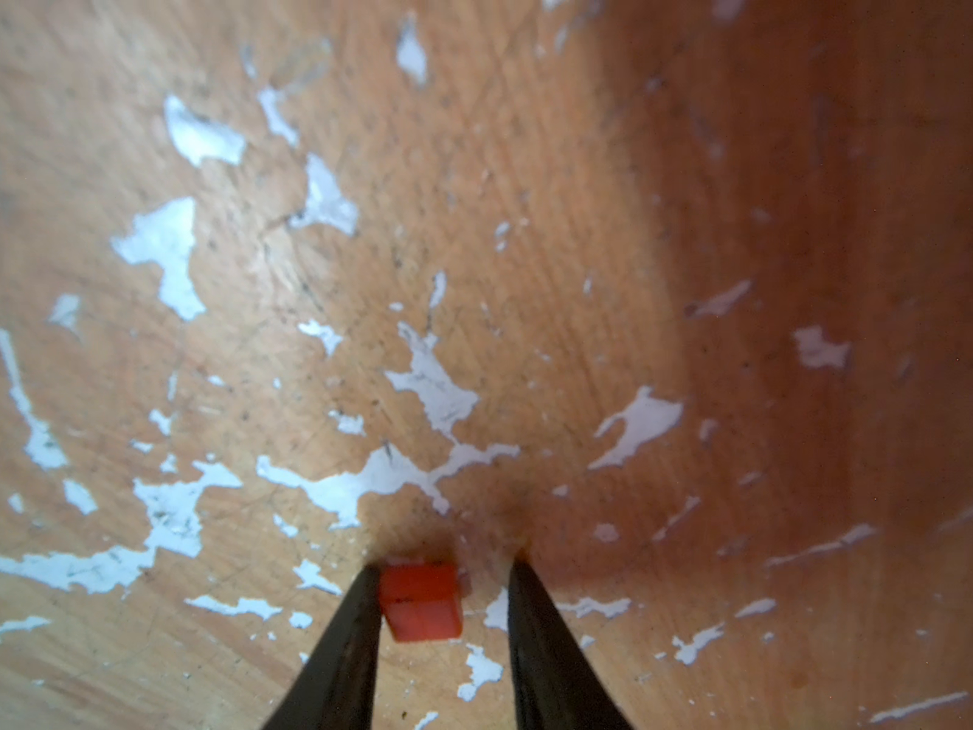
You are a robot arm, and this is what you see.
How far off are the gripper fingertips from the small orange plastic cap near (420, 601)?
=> 0.8 cm.
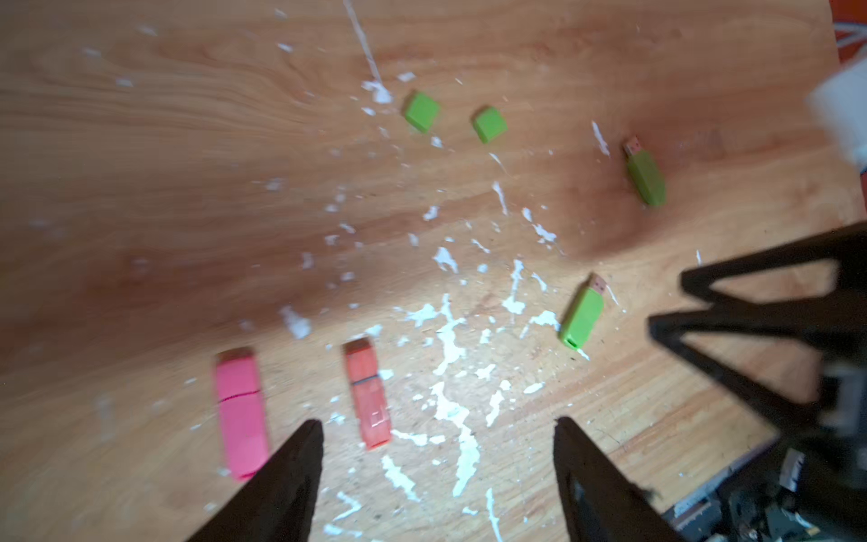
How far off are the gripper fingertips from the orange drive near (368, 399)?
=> 9.3 cm.
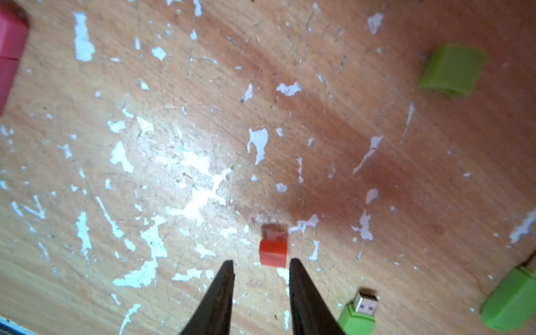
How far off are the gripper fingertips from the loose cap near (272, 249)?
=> 1.7 cm.
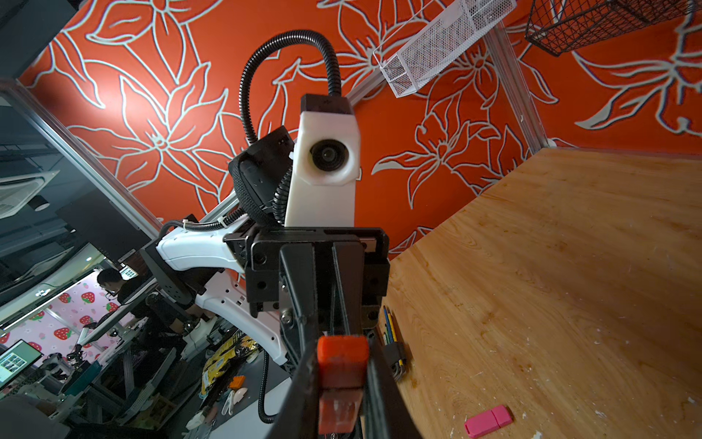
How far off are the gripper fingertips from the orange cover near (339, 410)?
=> 1.6 cm.
